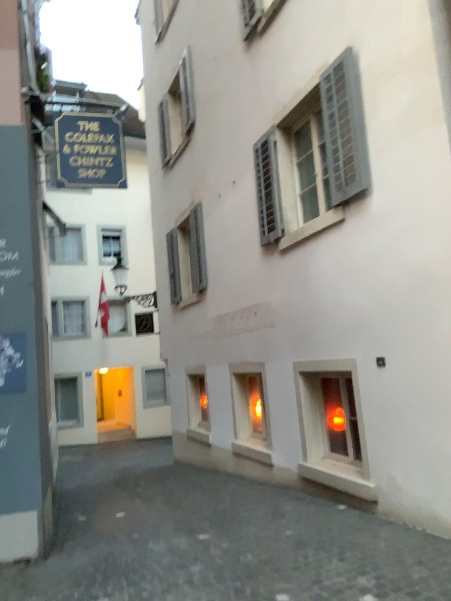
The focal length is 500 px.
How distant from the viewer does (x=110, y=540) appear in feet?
14.8

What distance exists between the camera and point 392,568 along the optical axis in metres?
3.35

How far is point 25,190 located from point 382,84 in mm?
3325

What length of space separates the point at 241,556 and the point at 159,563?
65cm

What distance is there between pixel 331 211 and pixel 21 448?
3.59m

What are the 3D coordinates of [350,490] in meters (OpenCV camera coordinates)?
(1.24, 1.94, 4.90)

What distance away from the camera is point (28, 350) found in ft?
14.2

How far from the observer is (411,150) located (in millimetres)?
4027

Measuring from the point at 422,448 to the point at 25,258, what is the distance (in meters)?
3.73

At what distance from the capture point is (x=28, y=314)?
4.34 metres

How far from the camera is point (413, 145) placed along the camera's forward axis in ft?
13.1

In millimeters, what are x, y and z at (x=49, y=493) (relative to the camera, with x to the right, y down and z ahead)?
(-1554, 1767, 4406)

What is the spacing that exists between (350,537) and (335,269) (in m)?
2.41

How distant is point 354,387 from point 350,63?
309cm

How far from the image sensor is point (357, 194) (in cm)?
463

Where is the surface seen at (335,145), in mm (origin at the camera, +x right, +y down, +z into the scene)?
(1088, -1450, 4848)

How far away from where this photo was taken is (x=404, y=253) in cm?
411

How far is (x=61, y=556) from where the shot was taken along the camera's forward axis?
164 inches
